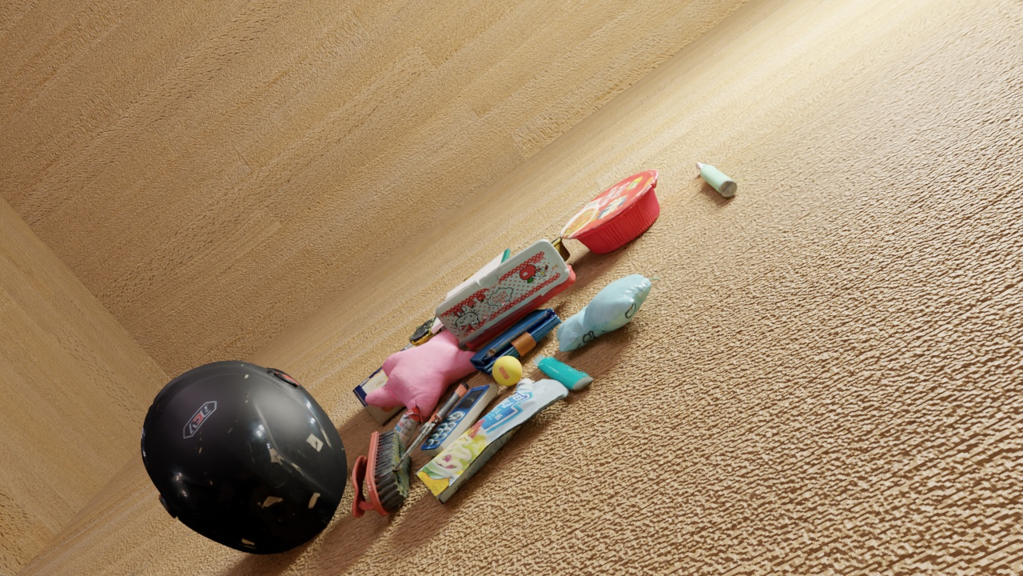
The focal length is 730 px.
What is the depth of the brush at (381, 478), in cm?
92.2
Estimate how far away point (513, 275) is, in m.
1.320
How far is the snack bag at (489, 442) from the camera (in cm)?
85.6
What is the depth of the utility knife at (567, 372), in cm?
91.1
